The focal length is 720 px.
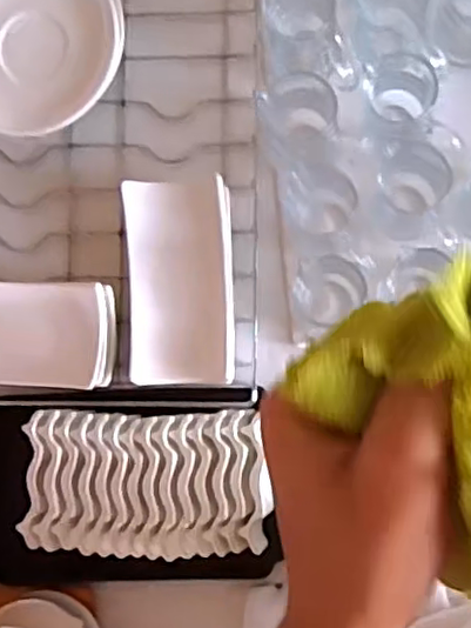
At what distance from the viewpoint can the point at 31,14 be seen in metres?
0.60

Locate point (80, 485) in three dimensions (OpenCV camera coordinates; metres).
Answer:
(-0.114, 0.130, 0.545)

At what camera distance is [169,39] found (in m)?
0.61

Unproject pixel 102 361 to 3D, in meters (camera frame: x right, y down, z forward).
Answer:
(-0.095, 0.037, 0.538)

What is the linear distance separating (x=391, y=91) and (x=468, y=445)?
40.3 cm

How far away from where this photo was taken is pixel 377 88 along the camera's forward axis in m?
0.54

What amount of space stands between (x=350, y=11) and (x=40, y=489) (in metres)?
0.42

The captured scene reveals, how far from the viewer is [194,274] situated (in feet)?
1.80

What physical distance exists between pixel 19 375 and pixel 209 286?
161 millimetres

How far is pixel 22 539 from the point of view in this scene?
55.1 cm

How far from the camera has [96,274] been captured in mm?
601

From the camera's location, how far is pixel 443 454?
7.60 inches

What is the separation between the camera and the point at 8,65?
23.94 inches

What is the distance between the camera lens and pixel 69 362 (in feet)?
1.82

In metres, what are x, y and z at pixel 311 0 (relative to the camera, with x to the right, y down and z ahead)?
(0.060, -0.233, 0.559)
